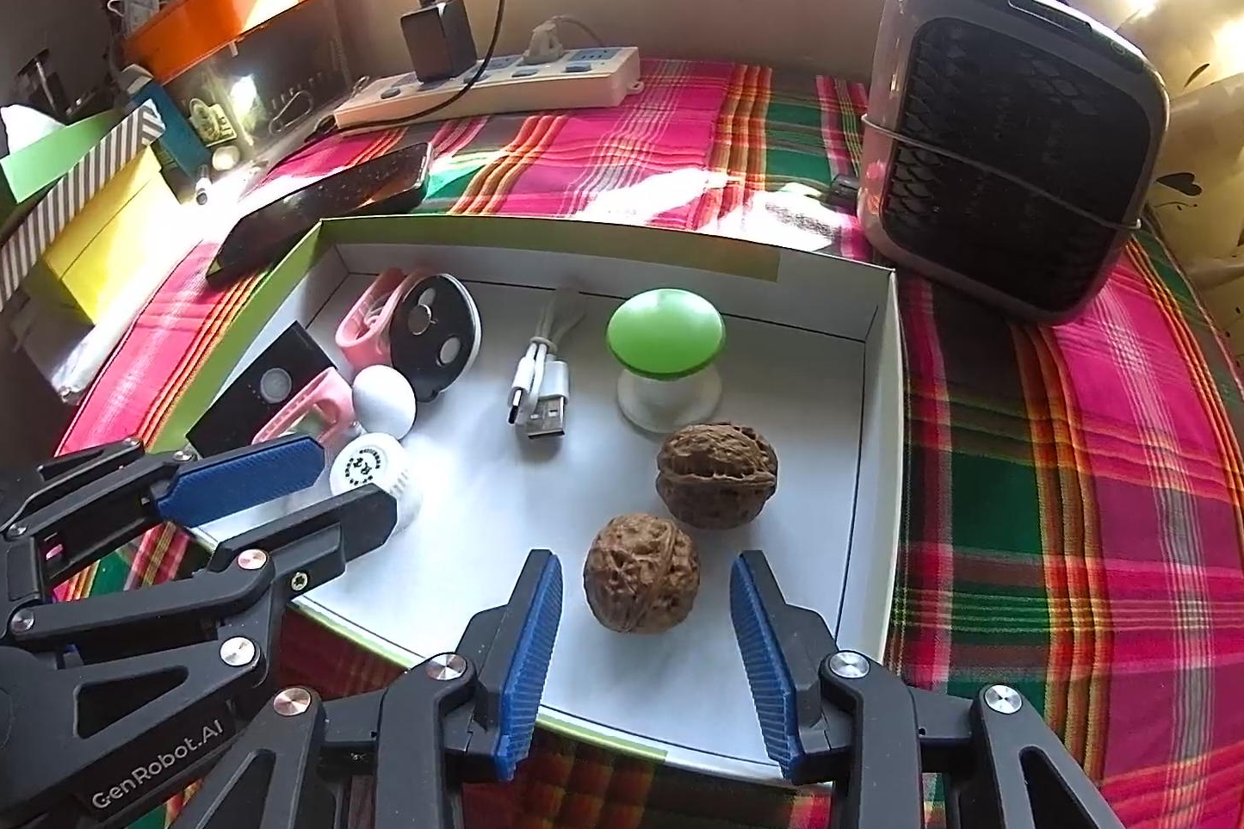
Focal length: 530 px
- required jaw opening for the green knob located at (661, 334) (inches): 1.3
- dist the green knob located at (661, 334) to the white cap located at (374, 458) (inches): 3.6
